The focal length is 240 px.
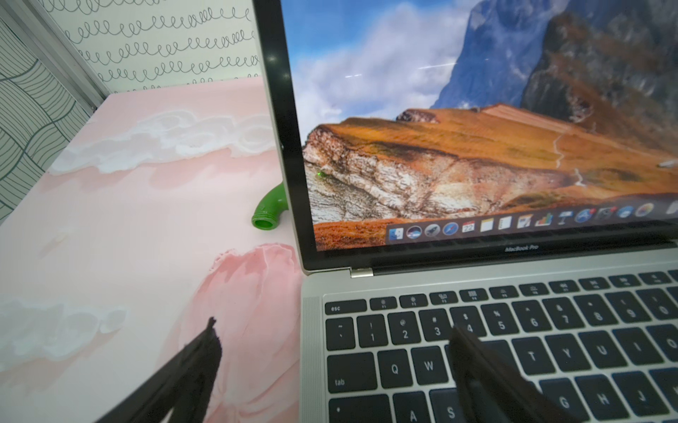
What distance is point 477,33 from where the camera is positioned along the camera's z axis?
97 millimetres

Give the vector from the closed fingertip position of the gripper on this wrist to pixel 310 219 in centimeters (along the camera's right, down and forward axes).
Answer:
(-1.4, -4.3, 4.6)

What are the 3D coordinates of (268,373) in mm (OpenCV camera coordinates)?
(-39, 92, 140)

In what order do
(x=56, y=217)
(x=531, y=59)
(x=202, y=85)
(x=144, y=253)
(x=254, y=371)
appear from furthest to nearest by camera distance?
(x=202, y=85)
(x=56, y=217)
(x=144, y=253)
(x=254, y=371)
(x=531, y=59)

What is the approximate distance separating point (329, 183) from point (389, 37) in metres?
0.067

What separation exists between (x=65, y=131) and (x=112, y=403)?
0.398 metres

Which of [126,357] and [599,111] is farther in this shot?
[126,357]

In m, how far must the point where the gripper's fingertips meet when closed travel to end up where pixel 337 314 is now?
0.055

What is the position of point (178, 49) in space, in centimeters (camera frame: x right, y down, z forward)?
(-22.9, -21.5, 34.7)

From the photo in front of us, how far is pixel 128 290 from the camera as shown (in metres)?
0.176

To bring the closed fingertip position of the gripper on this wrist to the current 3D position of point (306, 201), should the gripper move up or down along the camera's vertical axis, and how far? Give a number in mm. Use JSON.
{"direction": "up", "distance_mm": 53}

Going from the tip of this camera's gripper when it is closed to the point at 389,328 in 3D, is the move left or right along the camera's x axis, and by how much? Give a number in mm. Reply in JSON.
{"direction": "right", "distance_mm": 33}

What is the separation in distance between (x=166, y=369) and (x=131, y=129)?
0.332 metres

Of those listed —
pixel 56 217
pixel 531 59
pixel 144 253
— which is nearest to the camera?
pixel 531 59

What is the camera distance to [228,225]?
203 mm

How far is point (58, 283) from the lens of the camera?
183mm

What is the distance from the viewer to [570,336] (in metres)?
0.134

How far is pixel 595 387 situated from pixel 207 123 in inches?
15.12

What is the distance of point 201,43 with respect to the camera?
13.55 inches

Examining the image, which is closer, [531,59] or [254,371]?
[531,59]

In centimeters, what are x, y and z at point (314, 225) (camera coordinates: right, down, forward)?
(-1.3, 1.1, 14.3)

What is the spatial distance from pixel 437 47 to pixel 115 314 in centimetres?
24.7

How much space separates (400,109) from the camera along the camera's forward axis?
0.366ft

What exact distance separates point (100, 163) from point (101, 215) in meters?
0.081

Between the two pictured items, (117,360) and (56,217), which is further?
(56,217)

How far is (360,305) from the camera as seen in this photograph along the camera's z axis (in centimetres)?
15.1

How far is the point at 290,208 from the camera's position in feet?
0.448
